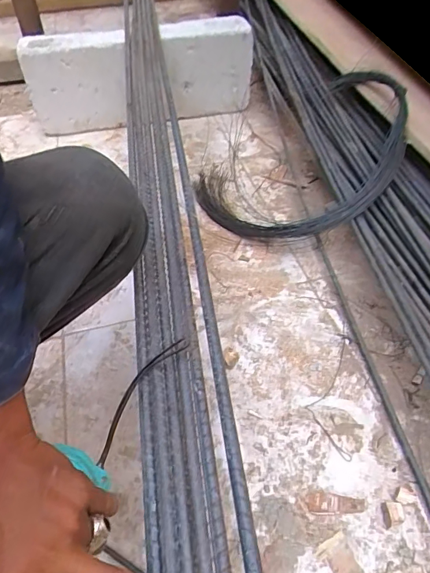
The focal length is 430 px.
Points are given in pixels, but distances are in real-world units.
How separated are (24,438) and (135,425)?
0.29m

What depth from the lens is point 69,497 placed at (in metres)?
0.27

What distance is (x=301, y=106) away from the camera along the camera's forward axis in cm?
93.0

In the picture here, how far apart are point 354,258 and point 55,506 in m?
0.62

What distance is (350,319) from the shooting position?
65.4 cm

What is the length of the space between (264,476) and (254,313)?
0.25 m

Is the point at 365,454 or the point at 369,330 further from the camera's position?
the point at 369,330

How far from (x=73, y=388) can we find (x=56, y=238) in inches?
13.18

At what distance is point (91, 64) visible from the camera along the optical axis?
1.01 m

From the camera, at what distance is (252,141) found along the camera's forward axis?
105.2 centimetres

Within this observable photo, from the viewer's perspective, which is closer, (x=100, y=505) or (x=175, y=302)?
(x=100, y=505)

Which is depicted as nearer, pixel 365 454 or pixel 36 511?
pixel 36 511

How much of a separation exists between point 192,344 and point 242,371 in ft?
0.77

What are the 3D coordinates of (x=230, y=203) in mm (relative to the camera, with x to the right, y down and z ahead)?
(30, -164, 860)

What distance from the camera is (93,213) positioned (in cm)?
33.2

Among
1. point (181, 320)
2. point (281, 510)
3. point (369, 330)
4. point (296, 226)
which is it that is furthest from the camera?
point (296, 226)

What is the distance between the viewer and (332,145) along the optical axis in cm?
89.0

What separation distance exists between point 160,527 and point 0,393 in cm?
13.8

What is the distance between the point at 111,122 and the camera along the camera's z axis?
110.6 centimetres

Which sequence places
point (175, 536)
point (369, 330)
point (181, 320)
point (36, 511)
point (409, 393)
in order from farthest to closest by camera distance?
point (369, 330)
point (409, 393)
point (181, 320)
point (175, 536)
point (36, 511)

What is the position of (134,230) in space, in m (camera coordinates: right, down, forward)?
(-0.066, -0.046, 0.356)

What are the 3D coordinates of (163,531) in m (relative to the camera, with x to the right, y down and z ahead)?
(-0.035, 0.163, 0.290)

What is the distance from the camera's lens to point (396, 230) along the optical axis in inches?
26.99
